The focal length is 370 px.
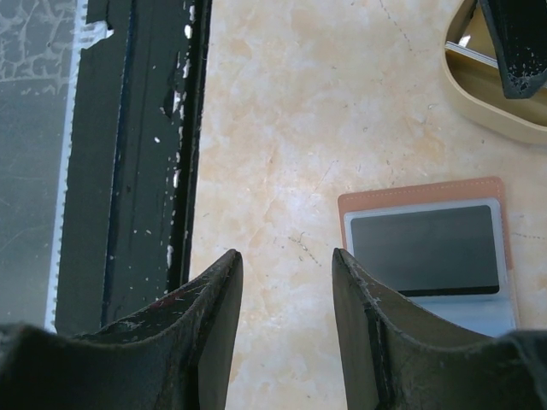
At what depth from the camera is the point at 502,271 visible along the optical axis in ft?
0.694

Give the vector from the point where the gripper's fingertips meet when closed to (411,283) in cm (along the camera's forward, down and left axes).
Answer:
(8.1, 2.8, -8.2)

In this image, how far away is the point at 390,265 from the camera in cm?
23.4

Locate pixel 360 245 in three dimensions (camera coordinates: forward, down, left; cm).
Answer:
(24.2, 2.7, -5.8)

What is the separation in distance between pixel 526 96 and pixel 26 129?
0.414m

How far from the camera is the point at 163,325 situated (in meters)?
0.077

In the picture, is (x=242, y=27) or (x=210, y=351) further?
(x=242, y=27)

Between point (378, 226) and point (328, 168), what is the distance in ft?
0.186

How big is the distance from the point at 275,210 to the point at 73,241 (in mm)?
195

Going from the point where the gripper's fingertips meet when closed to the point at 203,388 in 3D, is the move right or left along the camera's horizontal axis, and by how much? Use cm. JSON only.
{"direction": "left", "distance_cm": 2.1}

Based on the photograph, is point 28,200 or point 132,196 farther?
point 28,200

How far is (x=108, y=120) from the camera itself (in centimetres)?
33.6

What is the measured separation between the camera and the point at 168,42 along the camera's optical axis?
323mm

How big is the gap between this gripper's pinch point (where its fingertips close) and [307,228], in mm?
122

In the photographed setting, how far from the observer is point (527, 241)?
216 mm

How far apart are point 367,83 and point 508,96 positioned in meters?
0.105

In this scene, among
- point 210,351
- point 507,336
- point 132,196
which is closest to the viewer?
point 507,336

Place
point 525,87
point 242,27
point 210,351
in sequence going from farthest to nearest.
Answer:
point 242,27 → point 525,87 → point 210,351

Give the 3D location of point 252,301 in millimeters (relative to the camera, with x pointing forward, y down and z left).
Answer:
(281, 73, 15)

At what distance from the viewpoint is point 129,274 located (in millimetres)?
322

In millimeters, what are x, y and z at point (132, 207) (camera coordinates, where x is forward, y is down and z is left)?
(325, 3, 120)

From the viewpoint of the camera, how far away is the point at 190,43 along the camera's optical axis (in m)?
0.316

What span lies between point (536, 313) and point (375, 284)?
174 millimetres

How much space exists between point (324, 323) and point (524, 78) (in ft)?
0.625

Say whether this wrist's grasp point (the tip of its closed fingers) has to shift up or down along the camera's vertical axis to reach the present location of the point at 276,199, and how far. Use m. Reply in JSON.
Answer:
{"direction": "up", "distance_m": 0.026}

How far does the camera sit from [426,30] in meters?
0.246

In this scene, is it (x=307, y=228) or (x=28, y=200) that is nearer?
(x=307, y=228)
